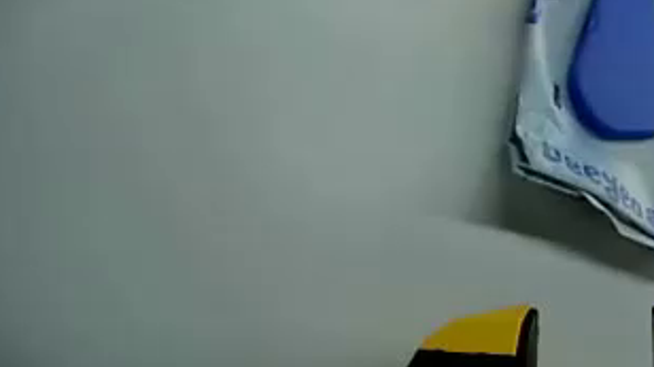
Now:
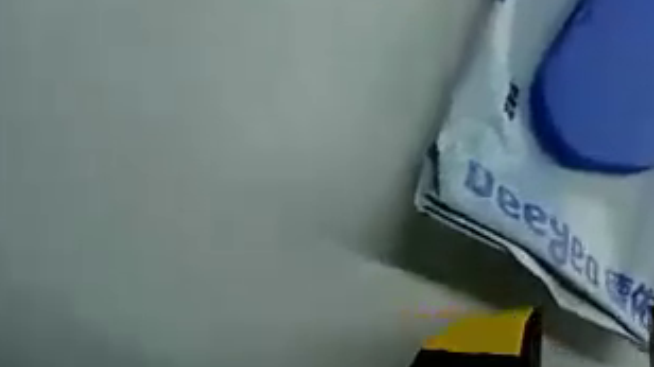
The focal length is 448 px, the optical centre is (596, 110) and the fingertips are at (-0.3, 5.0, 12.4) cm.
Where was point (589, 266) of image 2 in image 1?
[634, 205]
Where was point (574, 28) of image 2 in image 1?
[589, 35]
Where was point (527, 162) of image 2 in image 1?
[576, 139]
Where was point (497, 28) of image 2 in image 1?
[536, 44]
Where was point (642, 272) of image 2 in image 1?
out of view
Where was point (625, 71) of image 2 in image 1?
[632, 61]
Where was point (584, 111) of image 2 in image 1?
[609, 96]
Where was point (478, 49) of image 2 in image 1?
[526, 62]
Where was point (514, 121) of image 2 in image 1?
[562, 111]
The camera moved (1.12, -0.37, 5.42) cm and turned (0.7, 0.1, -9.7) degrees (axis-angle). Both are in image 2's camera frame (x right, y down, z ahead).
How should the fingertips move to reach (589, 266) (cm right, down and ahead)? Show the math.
Same point in image 1: (634, 205)
Lens distortion: too large to triangulate
Depth by eye: about 13.5 cm
Right of the camera: about -0.2 cm
Down from the camera: about 4.9 cm
From the fingertips = (right, down, depth) - fingertips = (-0.2, 4.9, 13.5) - (-0.3, 5.0, 12.4) = (0.1, -0.1, 1.1) cm
Between the fingers? maybe
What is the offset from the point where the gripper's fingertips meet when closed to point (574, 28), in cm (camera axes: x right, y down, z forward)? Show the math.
Same point in image 1: (589, 35)
Lens distortion: small
Without the rotation = (589, 35) rotated by (-0.7, -0.1, 9.7) degrees = (600, 40)
Shift in x = 600 - 574 = 26 px
Pixels from centre = 600 - 596 = 4 px
Depth = (focal length * move right - pixels from centre * move ahead) / shift = (448 * 1.12 - 4 * 5.42) / 26 = (501.76 - 21.68) / 26 = 480.08 / 26 = 18.5 cm
Right of the camera = (x - centre x) * depth / focal length = (574 - 596) * 18.5 / 448 = -0.9 cm
Down from the camera = (y - centre y) * depth / focal length = (28 - 110) * 18.5 / 448 = -3.4 cm
From the fingertips = (right, down, depth) - fingertips = (-0.9, -3.4, 18.5) - (-0.3, 5.0, 12.4) = (-0.6, -8.4, 6.1) cm
Between the fingers? no
